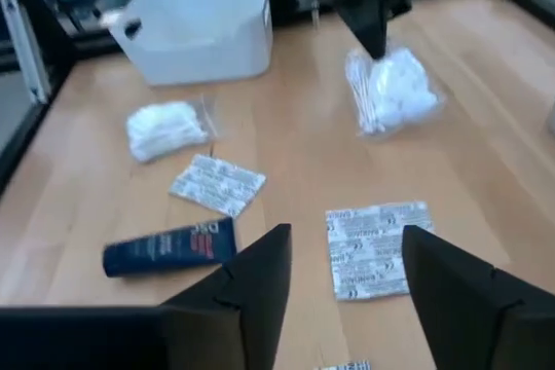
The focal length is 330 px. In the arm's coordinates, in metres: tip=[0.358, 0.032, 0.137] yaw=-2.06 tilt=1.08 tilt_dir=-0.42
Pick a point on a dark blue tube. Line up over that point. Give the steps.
Dark blue tube: at (198, 245)
Where the gripper would land: (362, 359)
Gap right in the image ≈ -0.130 m
Gap up in the image ≈ 0.087 m
Image right, in the arm's axes = (cos(yaw), sin(yaw)) = (cos(-2.06), sin(-2.06)) = (-0.470, -0.883)
Image up, in the arm's axes = (-sin(yaw), cos(yaw)) = (0.883, -0.470)
Move = gap right · image right + gap up · image up = -0.130 · (-0.470, -0.883) + 0.087 · (0.883, -0.470) = (0.138, 0.074) m
New position = tip + move = (0.358, 0.032) + (0.138, 0.074) = (0.496, 0.106) m
Distance to move = √(0.138² + 0.074²) = 0.157 m
Lined up before moving (within 0.02 m)? 0.157 ≥ 0.02, so no
